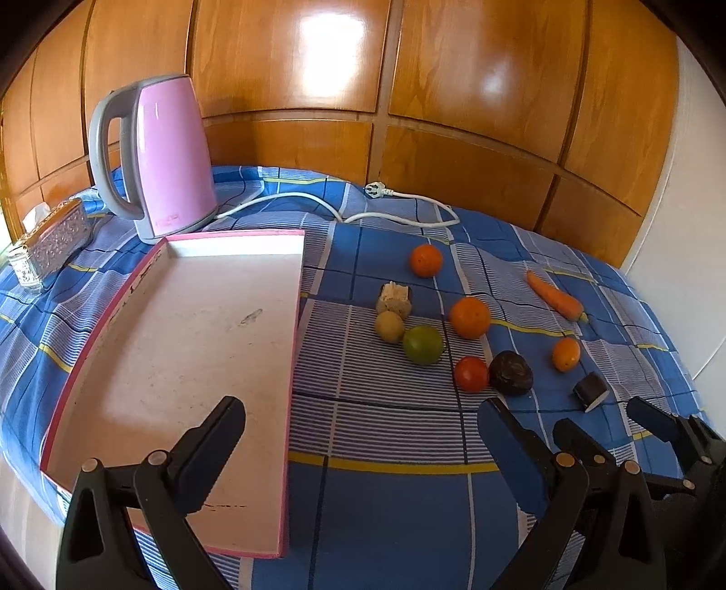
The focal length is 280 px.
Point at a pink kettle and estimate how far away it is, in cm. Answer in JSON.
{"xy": [164, 152], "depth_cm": 24.3}
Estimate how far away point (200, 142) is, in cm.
28.6
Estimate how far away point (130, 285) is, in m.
0.213
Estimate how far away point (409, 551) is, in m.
0.117
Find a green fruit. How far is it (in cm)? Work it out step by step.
Pixel: (422, 341)
Endpoints: (419, 325), (427, 365)
Size in the image = sqrt((427 - 419)^2 + (365 - 325)^2) = 41 px
Actual size: about 3.2 cm
Distance = focal length * actual size / size in the image = 280 * 3.2 / 41 = 21.9 cm
